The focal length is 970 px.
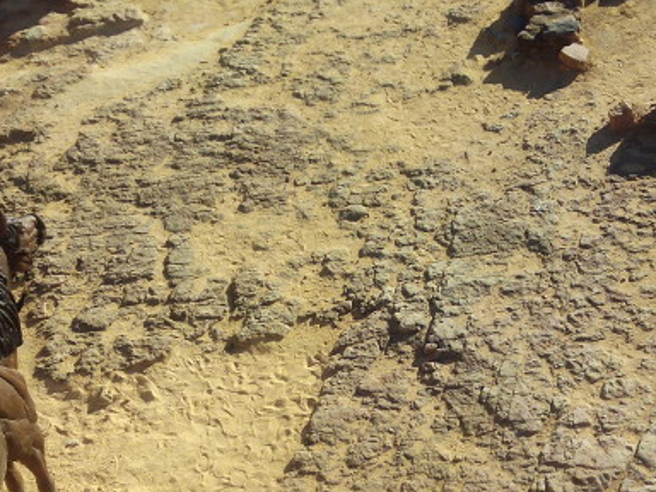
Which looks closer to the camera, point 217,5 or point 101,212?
point 101,212

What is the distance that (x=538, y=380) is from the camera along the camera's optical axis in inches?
238

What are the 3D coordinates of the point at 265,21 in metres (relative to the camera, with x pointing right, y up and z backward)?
(-0.64, 2.33, -10.57)

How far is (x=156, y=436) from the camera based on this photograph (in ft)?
21.2

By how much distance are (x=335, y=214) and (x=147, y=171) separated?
193 cm

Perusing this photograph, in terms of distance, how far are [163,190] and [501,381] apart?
150 inches

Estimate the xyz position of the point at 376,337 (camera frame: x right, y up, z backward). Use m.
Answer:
(0.34, -0.64, -6.73)

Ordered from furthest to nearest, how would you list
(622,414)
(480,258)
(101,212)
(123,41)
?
(123,41), (101,212), (480,258), (622,414)

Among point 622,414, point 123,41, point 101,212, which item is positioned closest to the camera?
point 622,414

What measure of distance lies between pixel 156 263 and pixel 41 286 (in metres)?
0.96

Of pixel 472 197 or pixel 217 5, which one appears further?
pixel 217 5

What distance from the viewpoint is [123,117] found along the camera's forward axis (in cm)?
959

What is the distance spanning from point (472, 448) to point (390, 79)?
15.1 feet

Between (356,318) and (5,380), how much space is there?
8.36 feet

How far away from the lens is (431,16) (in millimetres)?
10130

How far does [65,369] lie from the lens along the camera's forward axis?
282 inches

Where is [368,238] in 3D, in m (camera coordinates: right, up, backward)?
(0.32, 0.05, -7.63)

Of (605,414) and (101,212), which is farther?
(101,212)

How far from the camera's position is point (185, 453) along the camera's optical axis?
20.6ft

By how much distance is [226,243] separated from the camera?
26.1 ft

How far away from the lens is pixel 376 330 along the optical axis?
678 centimetres

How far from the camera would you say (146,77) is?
10151mm

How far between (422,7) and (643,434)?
6007 mm
